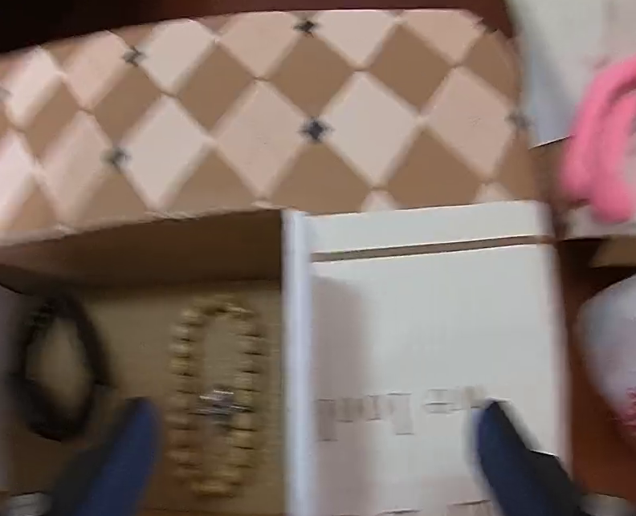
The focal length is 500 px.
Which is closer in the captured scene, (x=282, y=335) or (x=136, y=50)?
(x=282, y=335)

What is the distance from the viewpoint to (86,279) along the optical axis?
0.756ft

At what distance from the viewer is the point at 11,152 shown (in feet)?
0.962

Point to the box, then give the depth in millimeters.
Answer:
[299, 372], 158 millimeters

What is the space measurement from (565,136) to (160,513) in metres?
0.607

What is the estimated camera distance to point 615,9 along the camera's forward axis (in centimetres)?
58.6

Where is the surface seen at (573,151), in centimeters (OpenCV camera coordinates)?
(29.9, -12.7, 51.7)

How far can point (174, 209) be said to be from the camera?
265 millimetres

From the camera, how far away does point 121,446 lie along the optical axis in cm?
9.2

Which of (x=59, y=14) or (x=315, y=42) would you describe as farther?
(x=59, y=14)

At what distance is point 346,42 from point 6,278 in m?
0.245

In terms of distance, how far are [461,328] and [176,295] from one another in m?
0.142

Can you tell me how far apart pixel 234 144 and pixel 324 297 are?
4.08 inches

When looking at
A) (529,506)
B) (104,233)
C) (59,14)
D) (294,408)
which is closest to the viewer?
(529,506)

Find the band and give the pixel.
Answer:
(62, 364)

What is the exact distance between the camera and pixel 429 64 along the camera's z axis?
285mm

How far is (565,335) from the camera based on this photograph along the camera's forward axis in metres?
0.657

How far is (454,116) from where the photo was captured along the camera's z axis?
27.1 cm

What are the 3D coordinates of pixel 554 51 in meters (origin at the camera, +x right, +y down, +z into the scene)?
(0.325, -0.287, 0.585)

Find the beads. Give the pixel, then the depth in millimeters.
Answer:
(218, 396), 221 millimeters
